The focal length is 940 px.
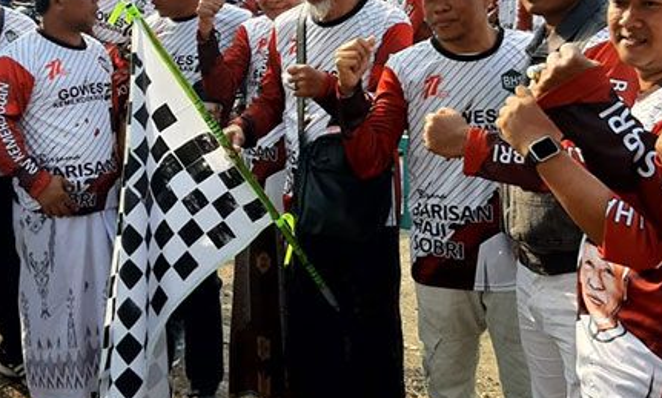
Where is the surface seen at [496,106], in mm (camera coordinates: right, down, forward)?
(633, -352, 3545)

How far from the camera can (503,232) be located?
3.53 m

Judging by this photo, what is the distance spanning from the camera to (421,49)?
369cm

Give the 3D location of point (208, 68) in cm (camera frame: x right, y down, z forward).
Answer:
(-61, -65, 474)

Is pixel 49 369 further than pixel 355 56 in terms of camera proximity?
Yes

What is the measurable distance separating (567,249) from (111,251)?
240 centimetres

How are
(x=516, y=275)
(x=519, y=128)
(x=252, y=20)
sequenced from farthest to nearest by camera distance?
1. (x=252, y=20)
2. (x=516, y=275)
3. (x=519, y=128)

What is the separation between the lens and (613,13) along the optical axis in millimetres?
2484

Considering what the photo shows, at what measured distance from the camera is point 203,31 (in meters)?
4.72

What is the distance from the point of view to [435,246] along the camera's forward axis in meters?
3.63

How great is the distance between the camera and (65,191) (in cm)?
443

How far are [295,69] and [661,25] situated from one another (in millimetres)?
1515

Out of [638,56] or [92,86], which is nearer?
[638,56]

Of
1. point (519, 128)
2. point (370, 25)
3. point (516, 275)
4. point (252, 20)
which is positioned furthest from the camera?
point (252, 20)

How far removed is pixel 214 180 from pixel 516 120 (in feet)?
5.63

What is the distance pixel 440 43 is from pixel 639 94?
49.0 inches

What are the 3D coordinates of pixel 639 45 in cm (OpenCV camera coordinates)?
(81, -40, 240)

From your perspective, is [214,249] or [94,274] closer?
[214,249]

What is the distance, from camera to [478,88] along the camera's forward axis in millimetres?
3557

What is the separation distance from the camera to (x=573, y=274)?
3086 millimetres

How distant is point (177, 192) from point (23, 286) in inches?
59.1

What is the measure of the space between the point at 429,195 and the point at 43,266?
1.98 metres

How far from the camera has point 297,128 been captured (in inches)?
162
